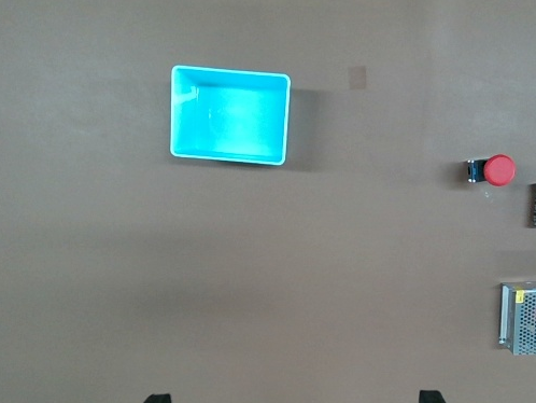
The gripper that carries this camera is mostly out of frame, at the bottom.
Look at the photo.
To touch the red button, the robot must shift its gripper 224 millimeters right, 122 millimeters up and 358 millimeters forward.
